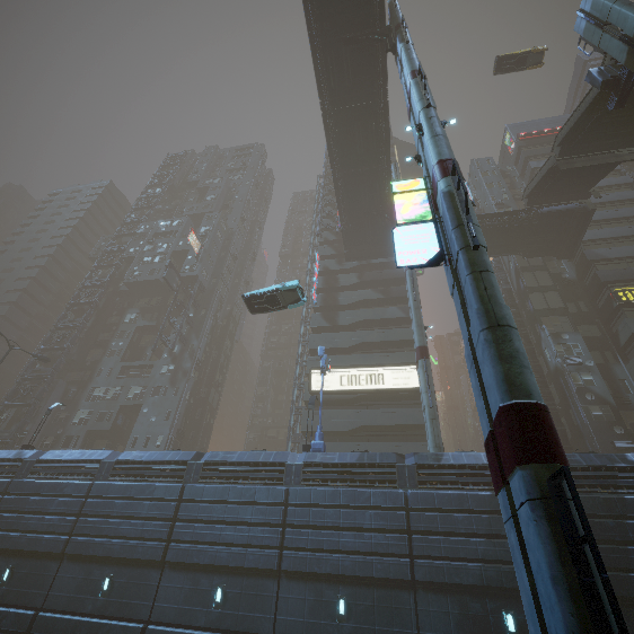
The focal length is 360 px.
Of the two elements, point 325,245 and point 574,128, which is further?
point 325,245

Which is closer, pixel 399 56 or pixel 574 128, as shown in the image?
pixel 399 56

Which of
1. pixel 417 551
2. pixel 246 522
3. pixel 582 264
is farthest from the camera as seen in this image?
pixel 582 264

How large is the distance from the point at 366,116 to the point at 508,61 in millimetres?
15292

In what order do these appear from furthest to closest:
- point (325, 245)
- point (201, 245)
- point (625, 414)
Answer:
point (201, 245)
point (325, 245)
point (625, 414)

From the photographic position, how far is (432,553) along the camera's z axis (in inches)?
633

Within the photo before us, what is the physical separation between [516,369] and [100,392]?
48.5 m

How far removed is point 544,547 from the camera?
5488mm

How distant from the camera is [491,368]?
7457 millimetres

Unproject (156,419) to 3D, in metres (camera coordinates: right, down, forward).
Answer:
(-18.00, 11.36, 39.86)

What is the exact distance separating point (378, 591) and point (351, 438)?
688 inches

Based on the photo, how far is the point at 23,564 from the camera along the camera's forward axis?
1908 cm

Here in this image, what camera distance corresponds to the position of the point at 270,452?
2130 centimetres

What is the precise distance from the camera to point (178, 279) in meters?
49.7

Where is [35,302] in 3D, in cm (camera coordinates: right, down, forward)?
(-5167, -262, 6474)

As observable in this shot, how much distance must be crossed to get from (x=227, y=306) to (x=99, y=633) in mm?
44803

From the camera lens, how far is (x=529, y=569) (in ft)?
20.5

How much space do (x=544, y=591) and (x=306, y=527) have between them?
14.3 metres

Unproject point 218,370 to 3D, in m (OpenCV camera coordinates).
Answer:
(-13.90, 7.46, 50.20)

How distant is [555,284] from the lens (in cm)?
3730

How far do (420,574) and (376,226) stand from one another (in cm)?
3320

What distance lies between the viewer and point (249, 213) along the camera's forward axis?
224ft
